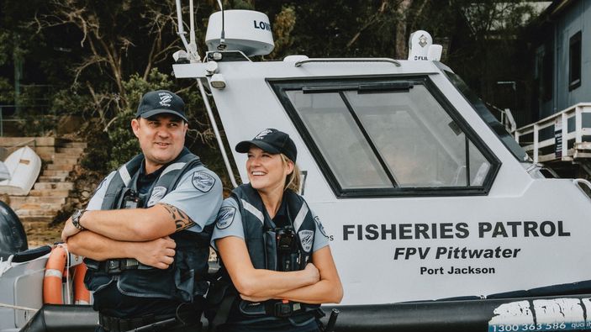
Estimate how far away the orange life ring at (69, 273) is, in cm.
308.0
